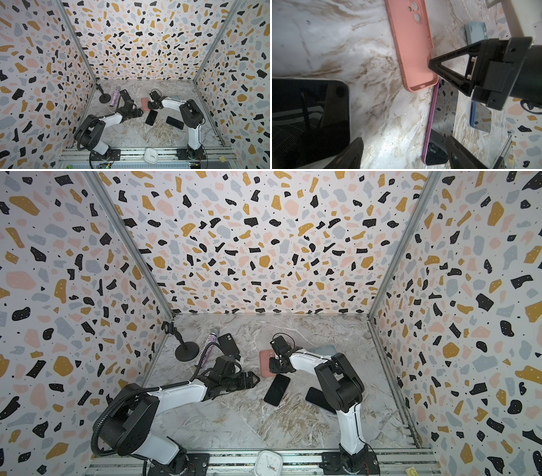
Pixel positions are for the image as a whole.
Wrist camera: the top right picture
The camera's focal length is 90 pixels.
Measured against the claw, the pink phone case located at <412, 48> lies right.
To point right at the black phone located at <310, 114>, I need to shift 8.4 cm to the left and 3.1 cm up.
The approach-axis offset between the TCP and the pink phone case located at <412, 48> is 11.0 cm.
